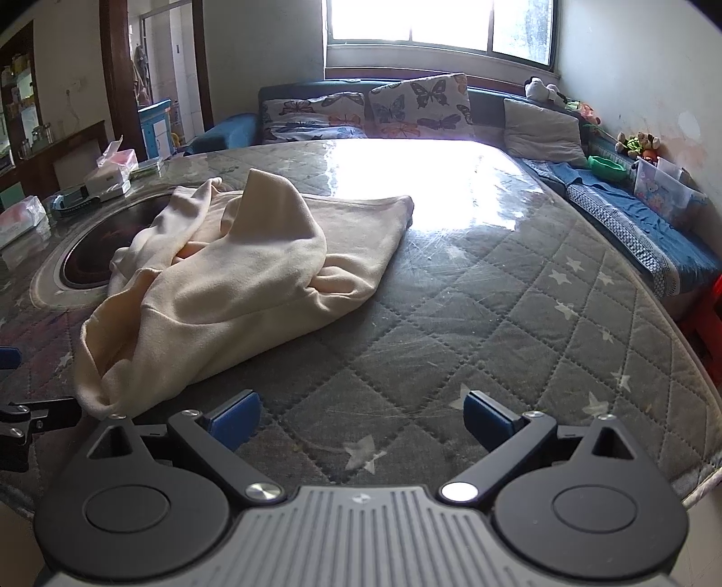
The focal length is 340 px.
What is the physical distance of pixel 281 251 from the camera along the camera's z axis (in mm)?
259

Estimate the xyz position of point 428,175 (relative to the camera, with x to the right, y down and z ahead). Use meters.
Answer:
(0.101, -0.201, 0.455)

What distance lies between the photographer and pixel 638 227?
1.081 m

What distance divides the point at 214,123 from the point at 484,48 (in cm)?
232.6

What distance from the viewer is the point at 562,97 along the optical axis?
1730 millimetres

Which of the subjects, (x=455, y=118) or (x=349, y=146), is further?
(x=455, y=118)

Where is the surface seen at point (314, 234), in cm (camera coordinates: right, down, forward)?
(-4.0, -7.1, 29.5)

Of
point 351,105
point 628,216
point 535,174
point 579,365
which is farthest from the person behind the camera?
point 351,105

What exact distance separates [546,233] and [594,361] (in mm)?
189

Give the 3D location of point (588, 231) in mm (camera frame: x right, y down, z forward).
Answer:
(292, -105, 348)

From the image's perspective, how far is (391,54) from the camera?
210.1cm

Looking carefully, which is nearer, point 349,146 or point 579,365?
point 579,365

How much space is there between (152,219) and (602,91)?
2.939 metres

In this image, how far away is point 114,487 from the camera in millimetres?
48

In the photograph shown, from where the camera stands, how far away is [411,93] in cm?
166.1

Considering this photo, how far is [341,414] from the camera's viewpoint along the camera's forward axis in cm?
18.1

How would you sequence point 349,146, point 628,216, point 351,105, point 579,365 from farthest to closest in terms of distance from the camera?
point 351,105 → point 628,216 → point 349,146 → point 579,365

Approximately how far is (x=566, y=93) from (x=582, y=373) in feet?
10.469

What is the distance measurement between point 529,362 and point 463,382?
53 millimetres

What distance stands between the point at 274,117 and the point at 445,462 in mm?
2032

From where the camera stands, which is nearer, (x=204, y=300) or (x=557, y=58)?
(x=204, y=300)

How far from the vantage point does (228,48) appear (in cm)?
154.7

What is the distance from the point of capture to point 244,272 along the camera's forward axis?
233 mm
